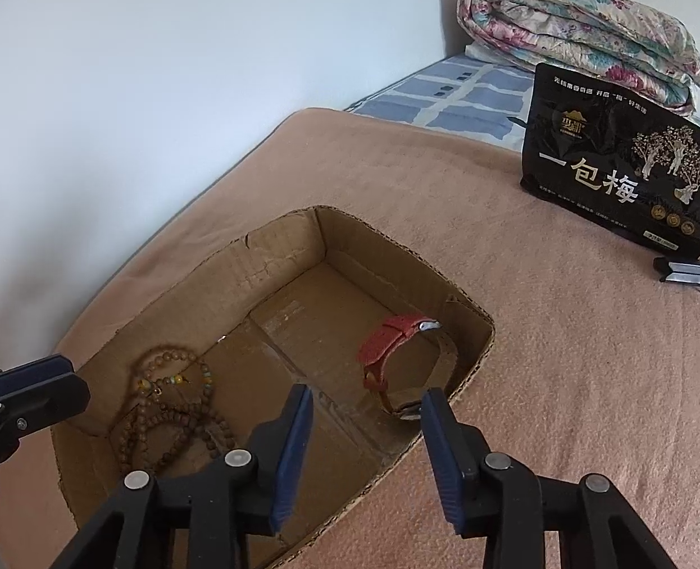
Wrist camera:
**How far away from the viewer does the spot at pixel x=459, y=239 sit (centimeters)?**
30.4 centimeters

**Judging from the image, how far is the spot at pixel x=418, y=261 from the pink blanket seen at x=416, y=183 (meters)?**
0.193 meters

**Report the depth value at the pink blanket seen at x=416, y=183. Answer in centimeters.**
36.6 centimeters

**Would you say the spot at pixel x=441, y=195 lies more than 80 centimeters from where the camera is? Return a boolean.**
false

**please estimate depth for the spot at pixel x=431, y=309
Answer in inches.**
8.5 inches

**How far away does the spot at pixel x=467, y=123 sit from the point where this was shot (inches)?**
19.0 inches

